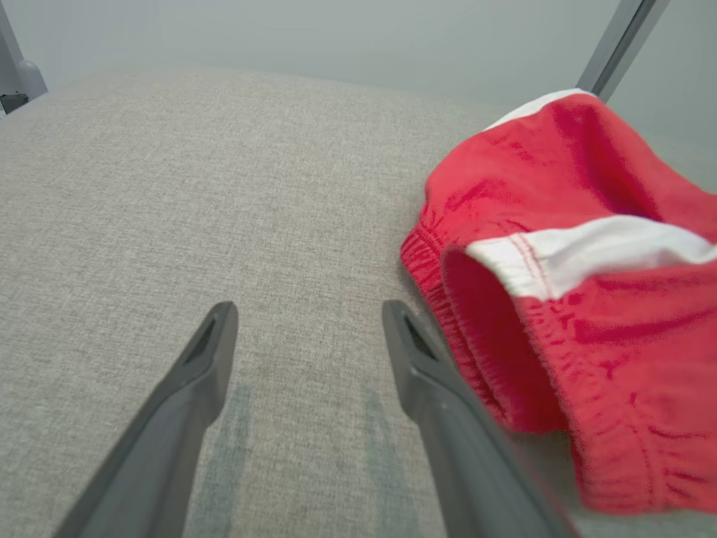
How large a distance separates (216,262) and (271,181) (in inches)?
2.63

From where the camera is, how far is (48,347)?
129 millimetres

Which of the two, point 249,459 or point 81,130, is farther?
point 81,130

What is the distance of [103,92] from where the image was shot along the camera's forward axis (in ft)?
0.902

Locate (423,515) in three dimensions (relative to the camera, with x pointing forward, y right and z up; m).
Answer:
(0.116, 0.020, -0.076)

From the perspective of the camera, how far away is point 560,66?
0.566m

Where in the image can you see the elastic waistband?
(497,352)

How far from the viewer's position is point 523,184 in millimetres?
189

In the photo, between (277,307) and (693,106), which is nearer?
(277,307)

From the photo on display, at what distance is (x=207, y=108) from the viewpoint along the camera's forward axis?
26.6 centimetres

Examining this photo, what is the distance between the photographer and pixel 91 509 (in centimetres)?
4.9

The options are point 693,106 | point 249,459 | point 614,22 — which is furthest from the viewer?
point 693,106

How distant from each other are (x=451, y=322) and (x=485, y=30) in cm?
54.4

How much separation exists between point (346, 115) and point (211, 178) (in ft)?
0.420

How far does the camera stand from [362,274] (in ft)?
0.559

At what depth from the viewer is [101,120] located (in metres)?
0.241

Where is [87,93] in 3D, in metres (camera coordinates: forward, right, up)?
(0.273, -0.221, 0.144)

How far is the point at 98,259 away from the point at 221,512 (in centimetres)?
12.1
